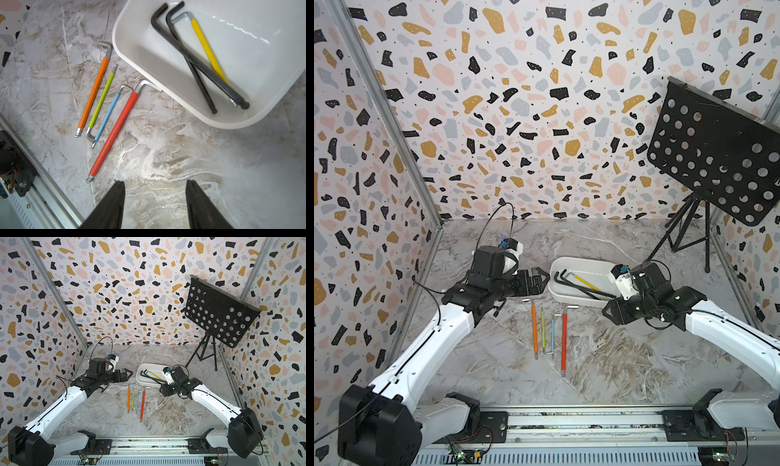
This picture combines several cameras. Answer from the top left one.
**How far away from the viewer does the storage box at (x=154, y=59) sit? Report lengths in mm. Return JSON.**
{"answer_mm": 252}

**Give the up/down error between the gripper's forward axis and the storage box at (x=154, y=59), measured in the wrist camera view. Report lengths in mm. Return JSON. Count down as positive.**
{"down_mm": -64}

